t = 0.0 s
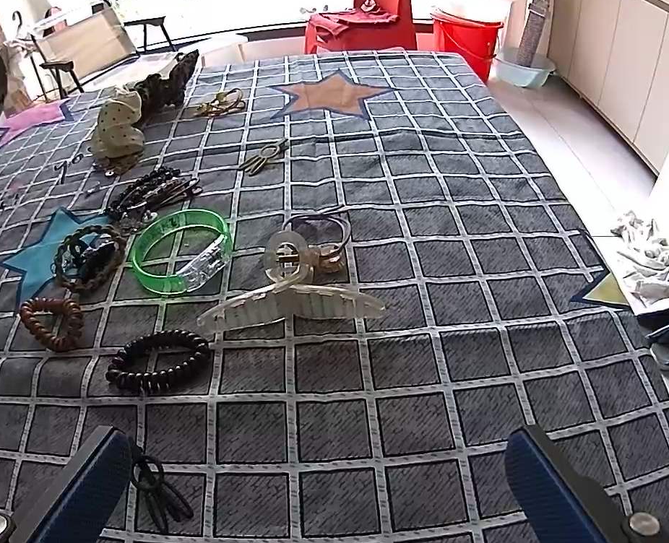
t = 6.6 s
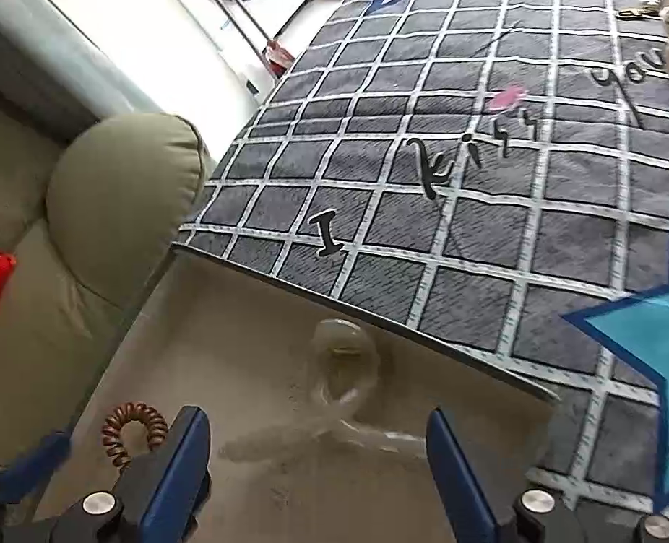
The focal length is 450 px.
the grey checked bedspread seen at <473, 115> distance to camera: 240 millimetres
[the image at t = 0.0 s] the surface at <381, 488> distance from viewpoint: 197 millimetres
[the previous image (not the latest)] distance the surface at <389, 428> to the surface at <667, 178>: 1332 millimetres
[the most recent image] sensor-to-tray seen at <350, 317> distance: 171 millimetres
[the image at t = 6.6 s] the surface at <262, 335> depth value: 217 millimetres
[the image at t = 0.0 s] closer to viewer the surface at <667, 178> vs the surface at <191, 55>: the surface at <191, 55>
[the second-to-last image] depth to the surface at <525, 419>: 217 millimetres
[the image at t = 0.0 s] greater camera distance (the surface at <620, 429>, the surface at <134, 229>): the surface at <134, 229>
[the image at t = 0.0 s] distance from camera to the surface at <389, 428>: 219 millimetres
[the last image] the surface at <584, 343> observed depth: 155 millimetres
